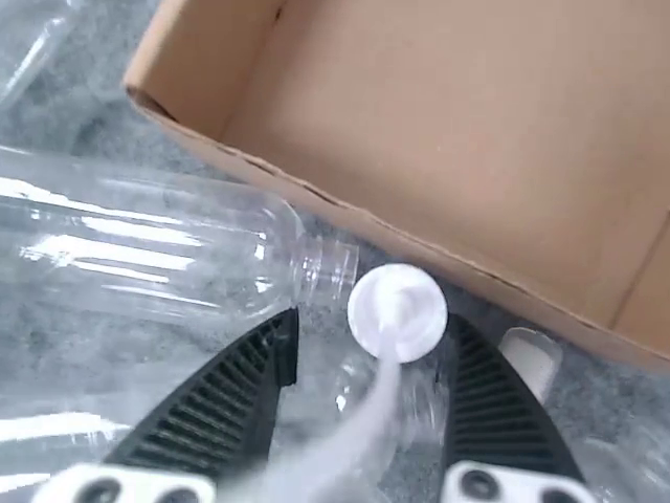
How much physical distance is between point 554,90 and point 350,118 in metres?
0.070

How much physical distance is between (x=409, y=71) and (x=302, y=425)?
0.124 meters

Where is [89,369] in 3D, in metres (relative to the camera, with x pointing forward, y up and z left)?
(0.156, -0.038, 0.084)

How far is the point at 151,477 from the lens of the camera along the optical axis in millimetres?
75

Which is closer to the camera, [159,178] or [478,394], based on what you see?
[478,394]

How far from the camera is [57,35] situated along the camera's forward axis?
163 mm

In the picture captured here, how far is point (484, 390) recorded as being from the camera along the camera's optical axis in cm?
10.2

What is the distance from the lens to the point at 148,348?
0.156 m

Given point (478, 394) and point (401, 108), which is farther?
point (401, 108)

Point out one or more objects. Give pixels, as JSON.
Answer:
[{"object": "clear bottle", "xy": [356, 403]}]

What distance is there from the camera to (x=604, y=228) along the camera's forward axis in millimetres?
157

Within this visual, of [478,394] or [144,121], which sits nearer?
[478,394]

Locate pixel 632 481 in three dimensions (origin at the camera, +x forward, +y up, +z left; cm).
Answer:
(14.9, -7.2, -9.1)

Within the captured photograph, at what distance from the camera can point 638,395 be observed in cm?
15.1

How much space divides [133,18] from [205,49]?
51mm

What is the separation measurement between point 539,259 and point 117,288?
14.0 centimetres

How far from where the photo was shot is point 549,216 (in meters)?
0.158

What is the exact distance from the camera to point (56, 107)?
160mm
